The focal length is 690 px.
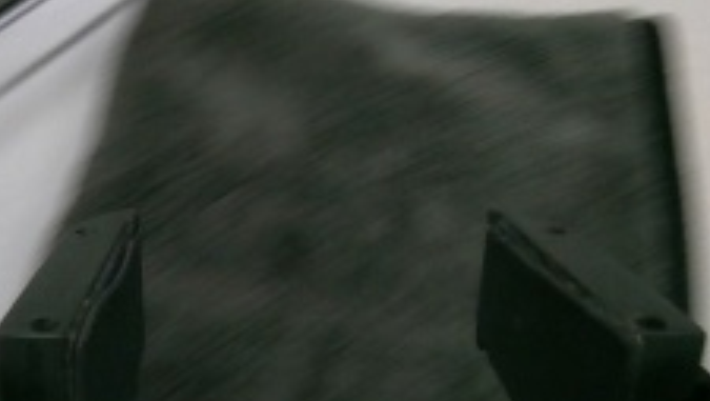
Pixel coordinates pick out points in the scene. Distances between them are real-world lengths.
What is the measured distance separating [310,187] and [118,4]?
9.4 centimetres

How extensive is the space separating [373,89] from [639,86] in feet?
0.267

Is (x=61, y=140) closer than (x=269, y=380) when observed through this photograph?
No

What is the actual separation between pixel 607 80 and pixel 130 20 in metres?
0.145

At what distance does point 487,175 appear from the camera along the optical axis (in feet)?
0.657

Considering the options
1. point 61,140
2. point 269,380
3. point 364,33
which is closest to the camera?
point 269,380

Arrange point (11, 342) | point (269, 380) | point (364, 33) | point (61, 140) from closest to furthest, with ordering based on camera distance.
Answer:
point (11, 342)
point (269, 380)
point (61, 140)
point (364, 33)

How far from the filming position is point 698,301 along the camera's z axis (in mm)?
203

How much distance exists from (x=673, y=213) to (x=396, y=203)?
79mm

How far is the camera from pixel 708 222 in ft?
0.711

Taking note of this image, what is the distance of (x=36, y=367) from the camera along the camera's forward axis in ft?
0.213

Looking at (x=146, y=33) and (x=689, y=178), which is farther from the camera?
(x=689, y=178)

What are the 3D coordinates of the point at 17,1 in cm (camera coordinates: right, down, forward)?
(-10.9, -6.5, 20.9)

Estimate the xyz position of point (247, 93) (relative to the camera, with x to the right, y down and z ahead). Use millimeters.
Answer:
(-31, -31, 196)

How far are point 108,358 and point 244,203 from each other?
102 millimetres

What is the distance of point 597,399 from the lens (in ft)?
0.258

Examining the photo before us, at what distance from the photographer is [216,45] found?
0.656 ft

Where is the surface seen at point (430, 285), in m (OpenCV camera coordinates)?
(0.018, 0.022, 0.180)

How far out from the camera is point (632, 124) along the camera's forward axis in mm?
216

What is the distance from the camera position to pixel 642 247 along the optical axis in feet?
0.658

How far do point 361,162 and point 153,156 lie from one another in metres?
0.057

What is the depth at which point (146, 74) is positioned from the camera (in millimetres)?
192
